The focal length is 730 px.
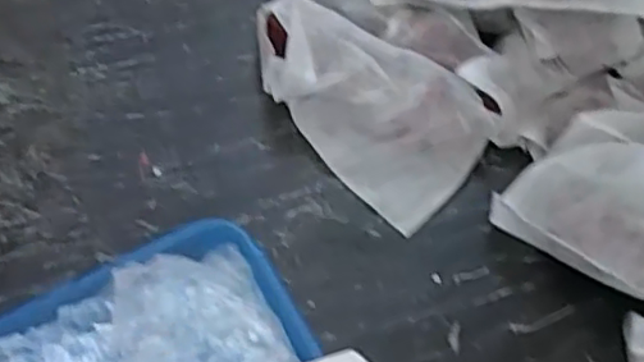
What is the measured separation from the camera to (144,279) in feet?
2.057

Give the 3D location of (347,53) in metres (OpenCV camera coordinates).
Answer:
(0.027, -0.135, 0.771)

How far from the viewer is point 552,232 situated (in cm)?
67.6

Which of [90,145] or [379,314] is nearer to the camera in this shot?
[379,314]

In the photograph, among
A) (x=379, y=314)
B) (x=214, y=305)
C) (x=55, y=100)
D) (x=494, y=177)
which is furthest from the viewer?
(x=55, y=100)

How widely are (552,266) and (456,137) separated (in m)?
0.161

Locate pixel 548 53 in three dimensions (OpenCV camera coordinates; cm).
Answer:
(23.9, -13.5, 77.0)

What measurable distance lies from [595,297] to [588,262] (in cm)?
5.6

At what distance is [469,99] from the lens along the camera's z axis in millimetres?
762

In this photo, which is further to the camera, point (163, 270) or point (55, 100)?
point (55, 100)

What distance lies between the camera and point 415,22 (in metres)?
0.828

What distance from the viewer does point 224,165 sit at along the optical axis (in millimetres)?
793

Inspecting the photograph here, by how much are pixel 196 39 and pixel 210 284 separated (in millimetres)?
378

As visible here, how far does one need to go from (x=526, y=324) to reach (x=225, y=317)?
11.22 inches

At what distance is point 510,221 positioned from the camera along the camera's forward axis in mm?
714

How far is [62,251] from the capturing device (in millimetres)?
748

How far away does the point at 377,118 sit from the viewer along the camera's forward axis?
766mm

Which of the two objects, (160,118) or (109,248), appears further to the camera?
(160,118)

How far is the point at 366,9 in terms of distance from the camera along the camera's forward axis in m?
0.839

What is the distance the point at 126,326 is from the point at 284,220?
0.672 ft

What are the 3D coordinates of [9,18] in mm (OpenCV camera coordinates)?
(-394, -205, 932)

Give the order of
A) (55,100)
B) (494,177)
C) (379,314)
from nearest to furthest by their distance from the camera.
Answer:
(379,314) → (494,177) → (55,100)

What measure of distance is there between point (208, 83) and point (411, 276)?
326mm
